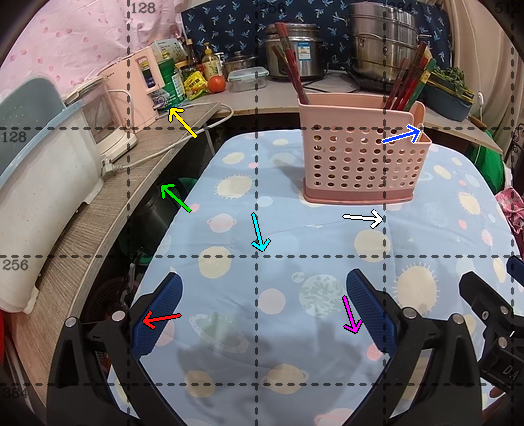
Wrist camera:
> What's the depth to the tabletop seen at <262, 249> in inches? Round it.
The tabletop seen at <262, 249> sits about 10 inches away.
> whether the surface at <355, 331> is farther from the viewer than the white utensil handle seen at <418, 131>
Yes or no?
No
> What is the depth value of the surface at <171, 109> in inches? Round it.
Roughly 24 inches from the viewpoint.
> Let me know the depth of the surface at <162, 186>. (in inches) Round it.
20 inches, roughly.
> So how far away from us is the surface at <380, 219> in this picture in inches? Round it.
That's 10 inches.
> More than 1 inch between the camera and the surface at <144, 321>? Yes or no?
Yes
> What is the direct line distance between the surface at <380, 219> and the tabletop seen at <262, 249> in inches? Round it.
Close to 7 inches.
